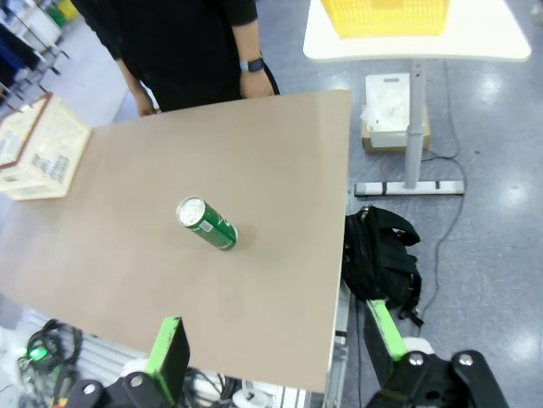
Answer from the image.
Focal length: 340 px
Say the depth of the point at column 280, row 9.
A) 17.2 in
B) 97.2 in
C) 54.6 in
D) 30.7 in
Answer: B
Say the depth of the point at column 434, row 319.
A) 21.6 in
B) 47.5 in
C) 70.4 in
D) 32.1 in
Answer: B
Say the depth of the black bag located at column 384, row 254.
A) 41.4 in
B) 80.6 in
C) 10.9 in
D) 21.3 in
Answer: A
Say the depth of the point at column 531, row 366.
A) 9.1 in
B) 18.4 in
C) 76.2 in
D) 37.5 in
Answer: D
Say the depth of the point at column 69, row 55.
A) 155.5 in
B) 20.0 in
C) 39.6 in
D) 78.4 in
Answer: A
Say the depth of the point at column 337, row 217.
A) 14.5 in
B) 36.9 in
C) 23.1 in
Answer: C
